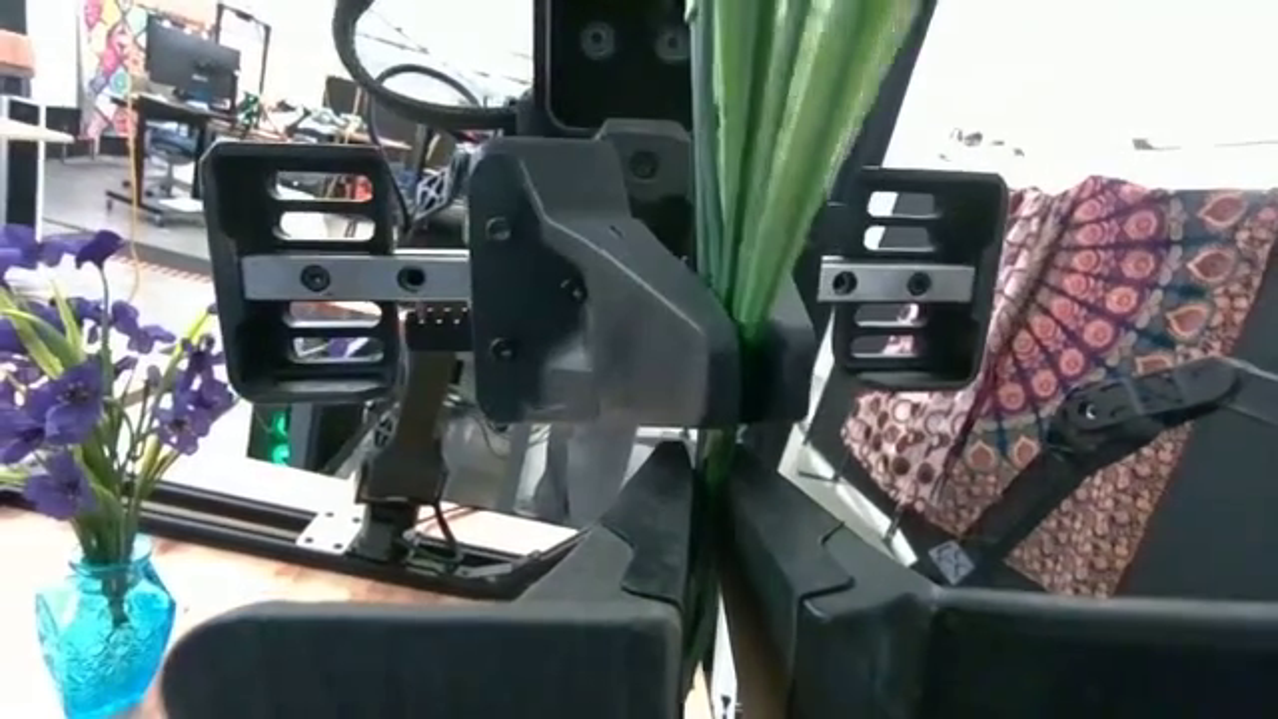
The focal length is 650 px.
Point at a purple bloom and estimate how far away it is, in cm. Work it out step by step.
Position in the image: (72, 390)
Endpoints: (64, 373), (85, 437)
Size in the image = sqrt((85 - 64)^2 + (437 - 373)^2) = 67 px
Real size: about 3.7 cm
Depth = focal length * real size / size in the image = 650 * 3.7 / 67 = 35.9 cm
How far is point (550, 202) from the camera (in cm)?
12.3
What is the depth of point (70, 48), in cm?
433.7
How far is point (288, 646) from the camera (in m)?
0.034
